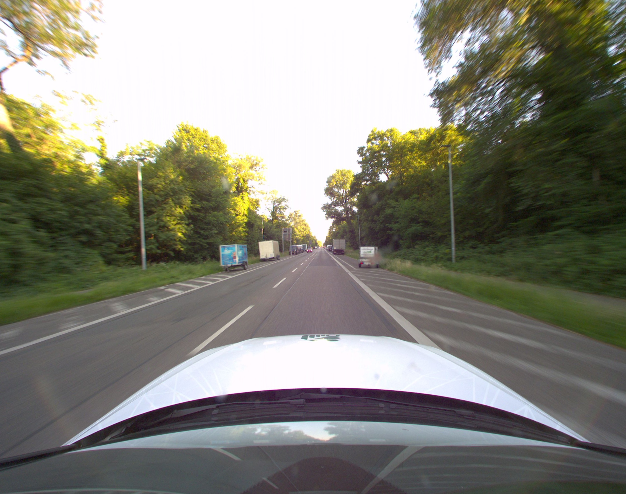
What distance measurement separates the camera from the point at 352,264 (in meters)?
20.8

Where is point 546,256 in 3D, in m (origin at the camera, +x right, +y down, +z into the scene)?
(9.68, 0.47, 9.89)

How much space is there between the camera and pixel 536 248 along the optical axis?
11130 mm

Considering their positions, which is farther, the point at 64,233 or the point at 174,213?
the point at 174,213

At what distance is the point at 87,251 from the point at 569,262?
24625mm

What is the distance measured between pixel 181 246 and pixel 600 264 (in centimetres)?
2768

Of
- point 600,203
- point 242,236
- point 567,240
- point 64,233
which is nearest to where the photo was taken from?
point 567,240

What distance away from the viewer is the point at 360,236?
52837mm

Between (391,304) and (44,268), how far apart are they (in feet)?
50.4

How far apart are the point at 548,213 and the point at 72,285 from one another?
84.6ft

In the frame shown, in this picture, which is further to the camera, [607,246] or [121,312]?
[607,246]

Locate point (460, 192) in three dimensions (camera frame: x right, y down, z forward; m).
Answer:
(10.02, -3.68, 16.36)

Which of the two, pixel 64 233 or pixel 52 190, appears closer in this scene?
pixel 52 190

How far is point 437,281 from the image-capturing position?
970 centimetres

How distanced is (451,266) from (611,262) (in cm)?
805

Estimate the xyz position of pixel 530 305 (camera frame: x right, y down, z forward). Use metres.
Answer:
(4.74, 1.30, 5.21)

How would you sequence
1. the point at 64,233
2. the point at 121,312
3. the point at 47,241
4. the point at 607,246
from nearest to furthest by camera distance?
the point at 121,312, the point at 607,246, the point at 47,241, the point at 64,233

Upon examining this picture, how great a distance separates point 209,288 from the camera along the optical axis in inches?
401

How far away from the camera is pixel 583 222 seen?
10829mm

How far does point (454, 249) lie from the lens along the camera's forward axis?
1857 cm

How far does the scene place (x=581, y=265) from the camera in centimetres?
816

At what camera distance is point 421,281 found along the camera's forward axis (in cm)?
1045

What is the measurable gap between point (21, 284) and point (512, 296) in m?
18.8
